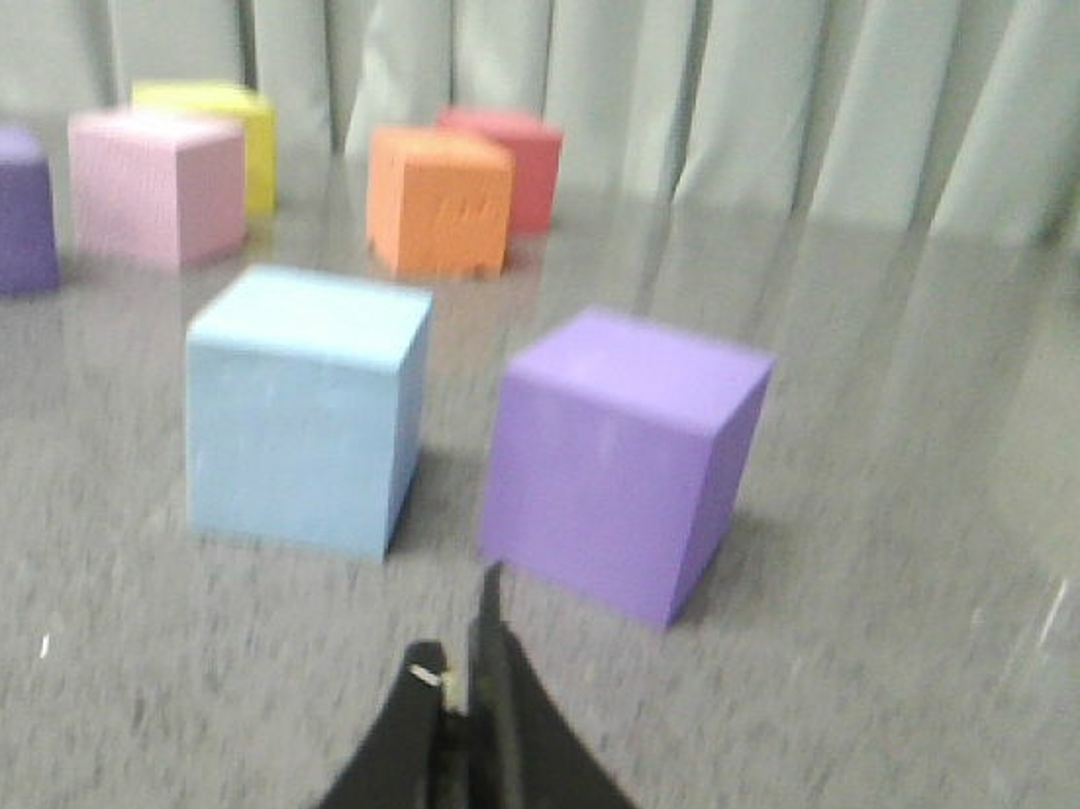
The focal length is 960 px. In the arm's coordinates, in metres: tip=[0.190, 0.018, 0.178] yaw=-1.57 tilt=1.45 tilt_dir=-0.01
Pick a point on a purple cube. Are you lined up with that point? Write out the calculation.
Purple cube: at (630, 416)
Where the gripper would land if lowered straight down: below the picture
Gap right in the picture ≈ 0.043 m
Gap up in the picture ≈ 0.133 m
Picture right, in the arm's axes = (cos(yaw), sin(yaw)) = (cos(-1.57), sin(-1.57)) = (0.001, -1.000)
Picture up, in the arm's axes = (-sin(yaw), cos(yaw)) = (1.000, 0.001)
Move = gap right · picture right + gap up · picture up = 0.043 · (0.001, -1.000) + 0.133 · (1.000, 0.001) = (0.133, -0.043) m
Goal = tip + move = (0.190, 0.018) + (0.133, -0.043) = (0.323, -0.025) m
Length of the move = √(0.133² + (-0.043)²) = 0.140 m
Lined up (within 0.02 m)? 0.140 ≥ 0.02, so no
